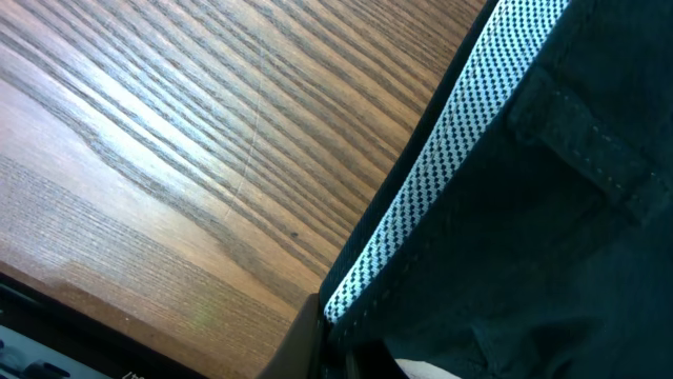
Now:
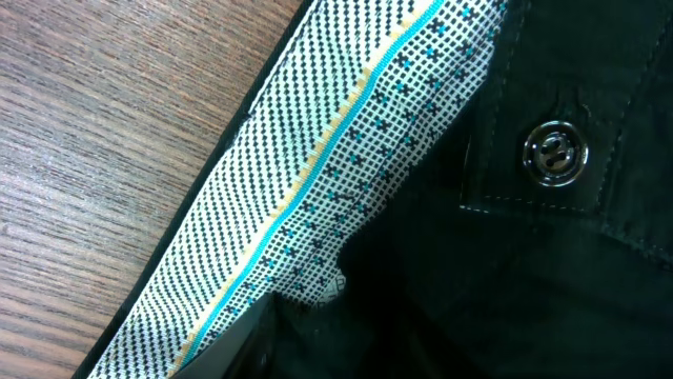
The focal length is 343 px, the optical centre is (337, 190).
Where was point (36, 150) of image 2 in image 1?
out of view
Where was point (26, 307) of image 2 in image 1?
[356, 38]
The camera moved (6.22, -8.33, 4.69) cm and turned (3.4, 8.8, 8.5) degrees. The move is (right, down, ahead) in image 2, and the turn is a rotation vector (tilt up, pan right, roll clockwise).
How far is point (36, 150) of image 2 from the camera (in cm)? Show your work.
Same point in image 1: out of view, so can't triangulate
Depth by eye ≈ 7.8 cm
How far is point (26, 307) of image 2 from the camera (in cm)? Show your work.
Same point in image 1: (356, 38)
Lens distortion: small
Without the rotation = (356, 38) rotated by (-3.4, -8.8, -8.5) degrees = (283, 63)
Disparity in x = 283 - 26 = 257 px
Pixels from centre = 283 - 337 = -54 px
Depth = (focal length · move right - pixels from centre · move ahead) / disparity = (343 · 6.22 - (-54) · 4.69) / 257 = (2133.46 - (-253.26)) / 257 = 2386.72 / 257 = 9.3 cm
